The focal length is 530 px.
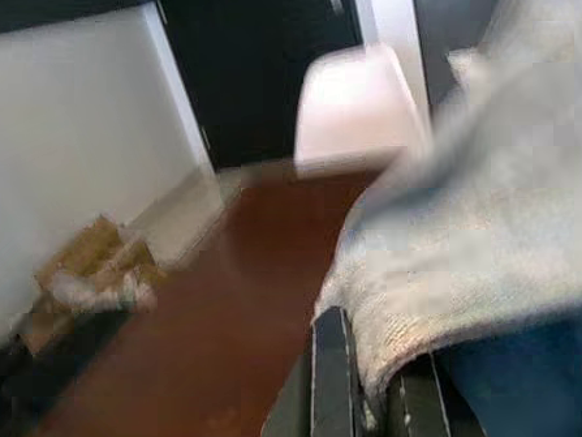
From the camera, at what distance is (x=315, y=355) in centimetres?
8.2

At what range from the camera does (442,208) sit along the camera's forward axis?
121 millimetres

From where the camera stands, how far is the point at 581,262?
80 millimetres

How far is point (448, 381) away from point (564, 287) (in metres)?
0.02

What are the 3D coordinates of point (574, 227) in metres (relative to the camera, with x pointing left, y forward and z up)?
(-0.051, 0.093, -0.002)

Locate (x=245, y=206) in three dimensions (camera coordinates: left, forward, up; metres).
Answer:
(0.063, 0.750, 0.016)

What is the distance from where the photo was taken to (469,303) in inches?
3.15

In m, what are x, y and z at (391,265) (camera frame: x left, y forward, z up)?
(-0.020, 0.103, -0.009)

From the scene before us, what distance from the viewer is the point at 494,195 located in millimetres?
116

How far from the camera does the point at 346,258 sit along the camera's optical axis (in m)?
0.12

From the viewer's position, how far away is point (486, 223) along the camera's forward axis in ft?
0.35

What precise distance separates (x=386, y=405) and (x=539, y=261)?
0.04 m

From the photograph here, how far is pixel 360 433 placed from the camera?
2.79 inches

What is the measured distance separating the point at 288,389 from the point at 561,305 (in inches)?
1.64

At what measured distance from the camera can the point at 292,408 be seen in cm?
7.5
